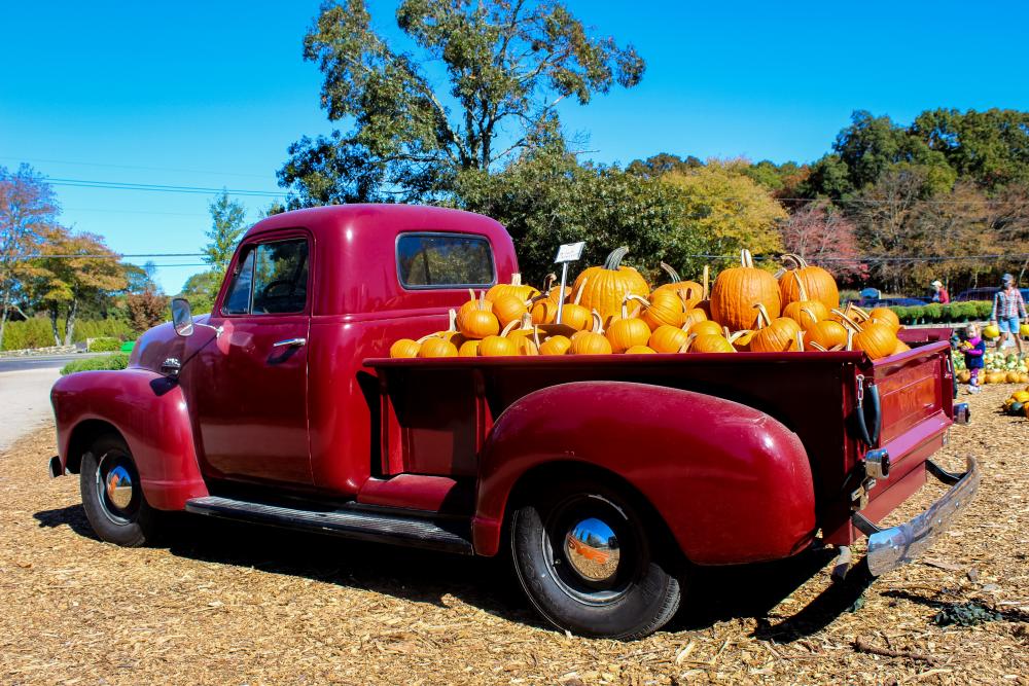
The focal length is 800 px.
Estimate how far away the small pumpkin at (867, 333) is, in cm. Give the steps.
Edges: (852, 306), (875, 360)
Actual size ≈ 26.6 cm
Size in the image = √((875 - 852)² + (360 - 306)²) = 59 px
Depth = focal length · actual size / size in the image = 800 · 26.6 / 59 = 360.7 cm
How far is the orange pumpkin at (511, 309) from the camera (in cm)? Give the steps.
Edges: (496, 317), (523, 300)
Actual size ≈ 17.2 cm
Size in the image = √((523 - 496)² + (317 - 300)²) = 32 px
Depth = focal length · actual size / size in the image = 800 · 17.2 / 32 = 430.0 cm
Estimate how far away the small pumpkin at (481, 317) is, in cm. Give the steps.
Edges: (472, 289), (472, 339)
Actual size ≈ 27.0 cm
Size in the image = 339 - 289 = 50 px
Depth = focal length · actual size / size in the image = 800 · 27.0 / 50 = 432.0 cm
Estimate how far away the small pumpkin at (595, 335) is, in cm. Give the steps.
Edges: (593, 309), (593, 355)
Actual size ≈ 22.0 cm
Size in the image = 355 - 309 = 46 px
Depth = focal length · actual size / size in the image = 800 · 22.0 / 46 = 382.6 cm
